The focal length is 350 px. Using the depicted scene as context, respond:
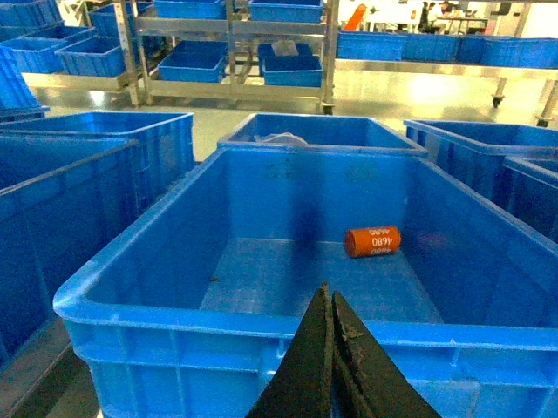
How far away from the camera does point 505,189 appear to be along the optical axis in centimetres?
56.7

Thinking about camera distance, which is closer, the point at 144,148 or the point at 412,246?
the point at 412,246

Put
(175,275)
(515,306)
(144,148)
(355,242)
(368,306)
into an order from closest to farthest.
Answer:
(515,306) → (175,275) → (368,306) → (355,242) → (144,148)

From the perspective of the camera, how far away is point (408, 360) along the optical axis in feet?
0.564

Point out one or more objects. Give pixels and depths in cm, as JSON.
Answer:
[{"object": "cap", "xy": [372, 239], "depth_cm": 54.4}]

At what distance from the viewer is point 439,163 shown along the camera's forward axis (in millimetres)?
761

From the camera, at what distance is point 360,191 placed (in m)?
0.568

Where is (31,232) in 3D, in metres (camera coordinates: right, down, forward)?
(-0.263, 0.016, 0.361)

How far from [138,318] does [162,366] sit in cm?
3.0

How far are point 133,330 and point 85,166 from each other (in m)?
0.353

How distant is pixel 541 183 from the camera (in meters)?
0.478

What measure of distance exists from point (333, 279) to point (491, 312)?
0.218 meters

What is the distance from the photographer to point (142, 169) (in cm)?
66.7

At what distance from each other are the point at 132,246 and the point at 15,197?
7.30 inches

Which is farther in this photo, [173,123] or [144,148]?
[173,123]

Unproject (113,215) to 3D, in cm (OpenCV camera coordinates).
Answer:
(-26.1, -0.2, 53.2)

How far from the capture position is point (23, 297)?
353 mm

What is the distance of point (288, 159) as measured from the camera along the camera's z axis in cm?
55.5
